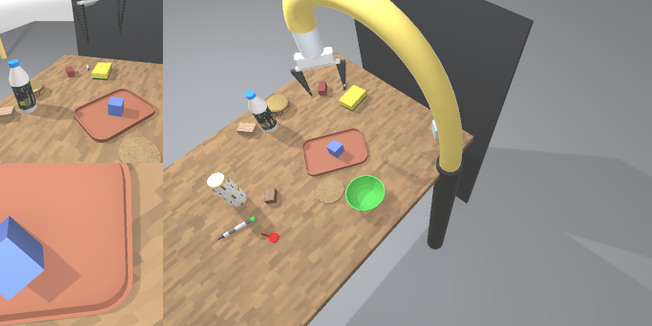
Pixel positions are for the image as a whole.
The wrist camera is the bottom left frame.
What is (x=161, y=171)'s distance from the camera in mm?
301

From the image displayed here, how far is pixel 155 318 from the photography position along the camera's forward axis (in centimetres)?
36.7

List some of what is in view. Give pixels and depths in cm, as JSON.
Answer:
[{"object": "block", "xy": [8, 259], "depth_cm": 27.3}]

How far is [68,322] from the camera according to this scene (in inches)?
14.07

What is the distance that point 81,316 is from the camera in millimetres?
356
